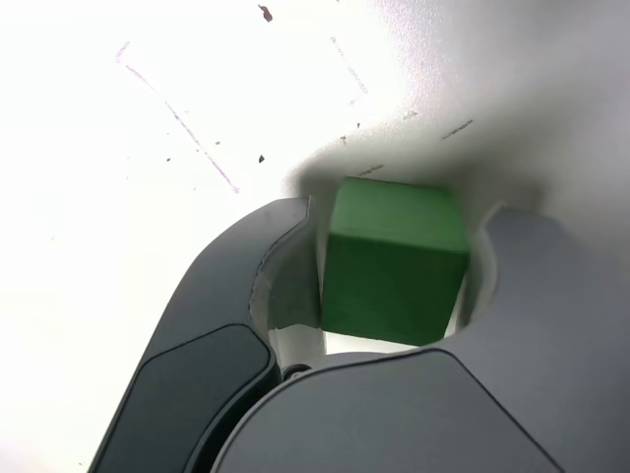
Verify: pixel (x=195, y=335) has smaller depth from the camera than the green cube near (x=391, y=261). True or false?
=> True.
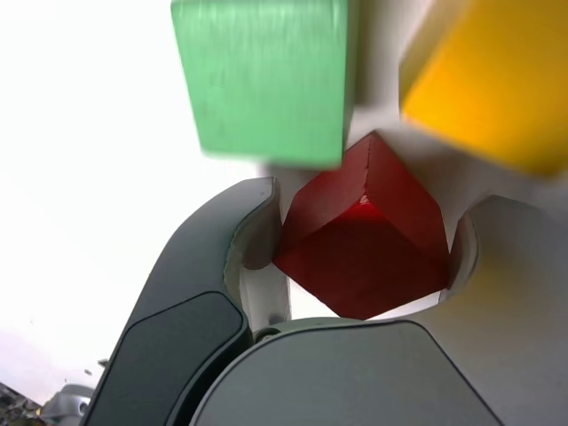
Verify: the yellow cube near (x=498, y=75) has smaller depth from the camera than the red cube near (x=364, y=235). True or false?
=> True.
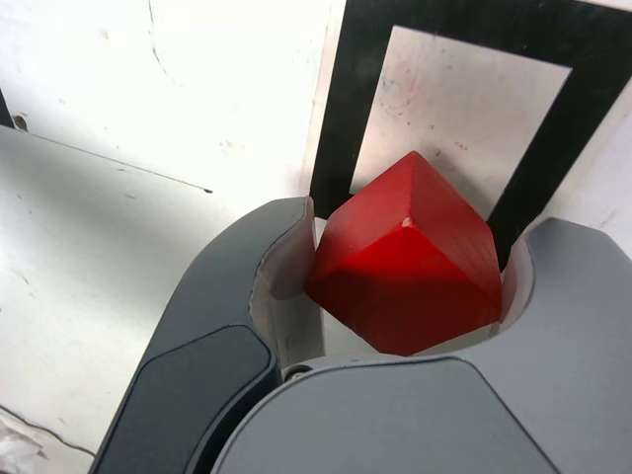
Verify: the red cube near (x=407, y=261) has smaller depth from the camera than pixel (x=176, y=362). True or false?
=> False.
